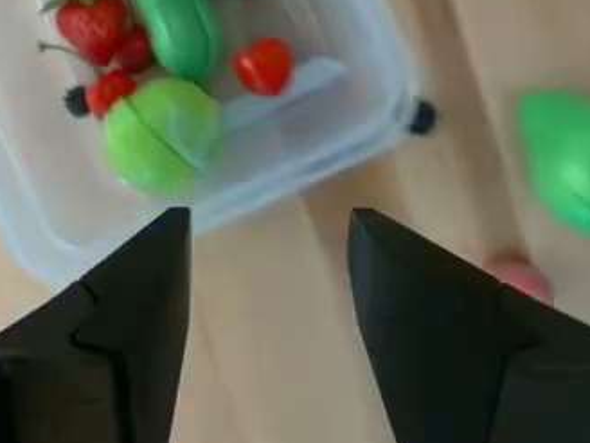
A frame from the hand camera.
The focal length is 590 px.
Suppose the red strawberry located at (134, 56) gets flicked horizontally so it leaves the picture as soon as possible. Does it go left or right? Left
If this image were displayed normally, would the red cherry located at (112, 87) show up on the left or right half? Left
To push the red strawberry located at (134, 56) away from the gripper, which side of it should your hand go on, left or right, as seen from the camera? Right
